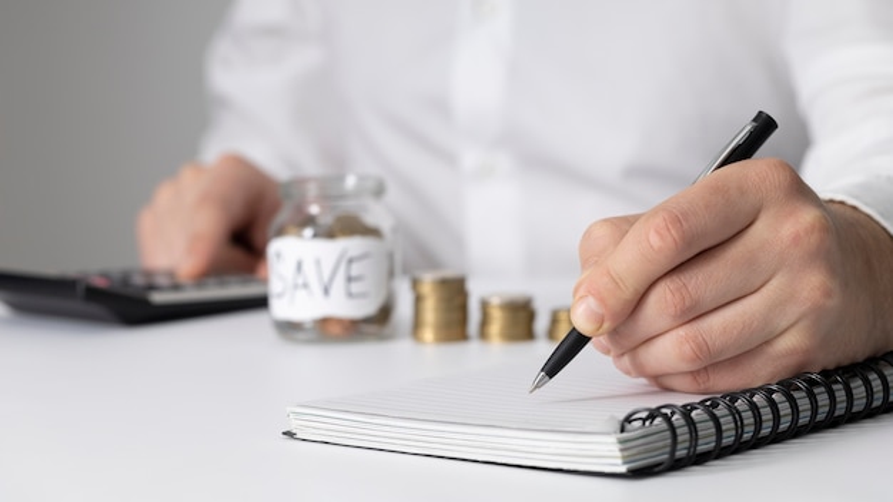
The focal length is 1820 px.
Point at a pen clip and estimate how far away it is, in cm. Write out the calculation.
Pixel: (728, 151)
Opposite edges: (696, 181), (755, 123)
Span in the image = √((755 − 696)² + (181 − 123)²) = 83 px
Physical span ≈ 2.9 cm
Distance from the camera = focal length × physical span / span in the image = 1820 × 2.9 / 83 = 63.6 cm
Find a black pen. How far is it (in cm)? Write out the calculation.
Pixel: (722, 160)
Opposite edges: (531, 391), (768, 114)
Span in the image = √((768 − 531)² + (391 − 114)²) = 365 px
Physical span ≈ 12.8 cm
Distance from the camera = focal length × physical span / span in the image = 1820 × 12.8 / 365 = 63.8 cm
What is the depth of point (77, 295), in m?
0.873
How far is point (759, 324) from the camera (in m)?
0.610
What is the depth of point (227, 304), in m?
0.950
